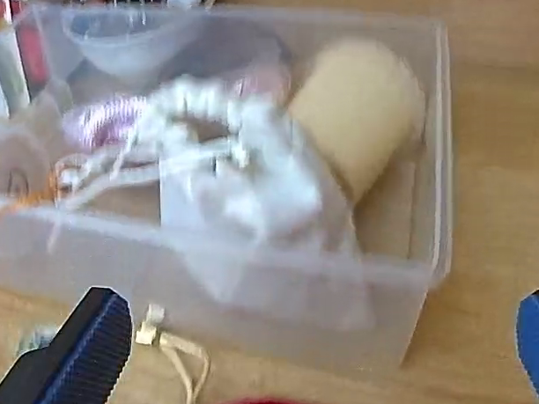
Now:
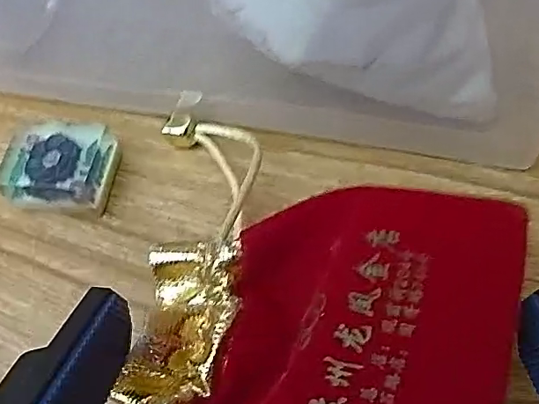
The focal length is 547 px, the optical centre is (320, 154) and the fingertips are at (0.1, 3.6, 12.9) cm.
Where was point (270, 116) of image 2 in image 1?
[215, 325]
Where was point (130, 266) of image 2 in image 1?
out of view
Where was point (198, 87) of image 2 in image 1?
[161, 303]
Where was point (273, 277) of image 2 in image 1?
out of view
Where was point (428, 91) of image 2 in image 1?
[320, 318]
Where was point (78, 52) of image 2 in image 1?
[71, 276]
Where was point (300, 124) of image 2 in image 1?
[236, 332]
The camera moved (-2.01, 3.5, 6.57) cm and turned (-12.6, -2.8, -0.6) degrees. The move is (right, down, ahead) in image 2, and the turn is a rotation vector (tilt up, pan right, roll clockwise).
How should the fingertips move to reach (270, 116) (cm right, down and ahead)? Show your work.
Match in image 1: (215, 325)
Lens distortion: too large to triangulate
Depth ≈ 16.3 cm
Right of the camera = (x - centre x) × depth / focal length = (270 - 320) × 16.3 / 547 = -1.5 cm
Down from the camera = (y - centre y) × depth / focal length = (116 - 154) × 16.3 / 547 = -1.1 cm
Offset = (right, down, depth) - fingertips = (-1.5, -1.1, 16.3) - (0.1, 3.6, 12.9) = (-1.6, -4.7, 3.4) cm
Would closing now pinch that exact spot? no
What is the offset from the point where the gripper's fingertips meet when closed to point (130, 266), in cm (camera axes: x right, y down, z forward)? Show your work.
Match in image 1: out of view, so can't triangulate
Depth ≈ 14.4 cm
Right of the camera ≈ -5.3 cm
Down from the camera ≈ 3.1 cm
Offset = (right, down, depth) - fingertips = (-5.3, 3.1, 14.4) - (0.1, 3.6, 12.9) = (-5.4, -0.5, 1.5) cm
Would closing now pinch that exact spot? no
